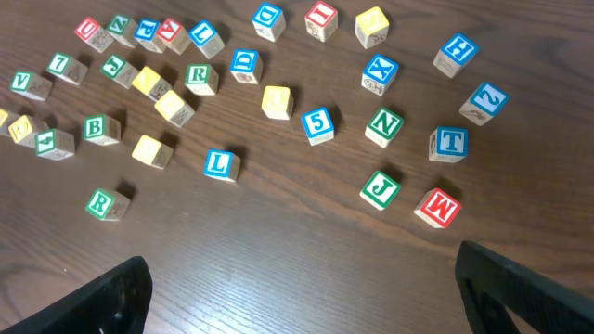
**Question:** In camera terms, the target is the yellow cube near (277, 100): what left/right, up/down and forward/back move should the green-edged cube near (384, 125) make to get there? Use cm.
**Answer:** Left 12 centimetres, up 3 centimetres, forward 3 centimetres.

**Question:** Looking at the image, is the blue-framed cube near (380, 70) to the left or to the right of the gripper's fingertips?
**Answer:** Right.

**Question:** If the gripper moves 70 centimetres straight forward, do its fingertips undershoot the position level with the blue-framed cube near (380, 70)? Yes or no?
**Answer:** No.

